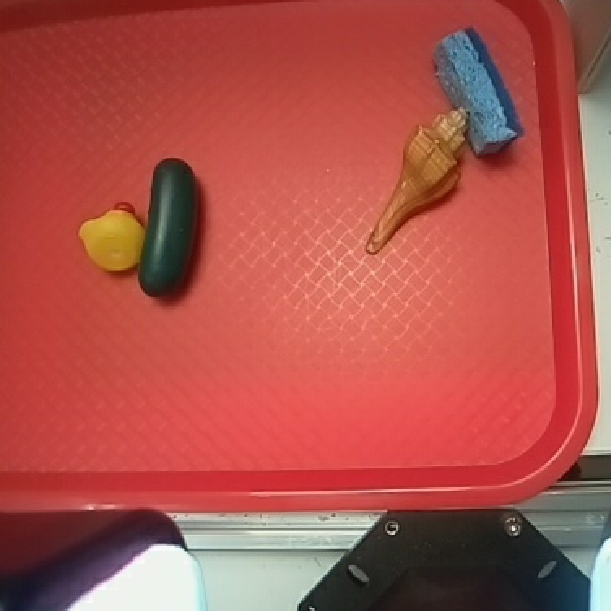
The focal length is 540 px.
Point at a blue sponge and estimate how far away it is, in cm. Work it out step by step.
Pixel: (475, 91)
Endpoints: (449, 34), (503, 147)
Apparent size = sqrt((503 - 449)**2 + (147 - 34)**2) = 125 px
Actual size ~ 6.8 cm
Depth = focal length * actual size / apparent size = 540 * 6.8 / 125 = 29.4 cm
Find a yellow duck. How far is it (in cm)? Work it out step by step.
Pixel: (111, 239)
Endpoints: (88, 256), (144, 227)
Apparent size = sqrt((144 - 88)**2 + (256 - 227)**2) = 63 px
Actual size ~ 3.4 cm
Depth = focal length * actual size / apparent size = 540 * 3.4 / 63 = 29.1 cm
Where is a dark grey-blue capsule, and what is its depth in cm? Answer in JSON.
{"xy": [173, 226], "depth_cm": 28.2}
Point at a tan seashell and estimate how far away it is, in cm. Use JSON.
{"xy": [418, 186], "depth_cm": 28.9}
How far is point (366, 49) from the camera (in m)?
0.304
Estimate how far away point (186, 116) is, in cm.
30.3
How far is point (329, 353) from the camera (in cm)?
29.4
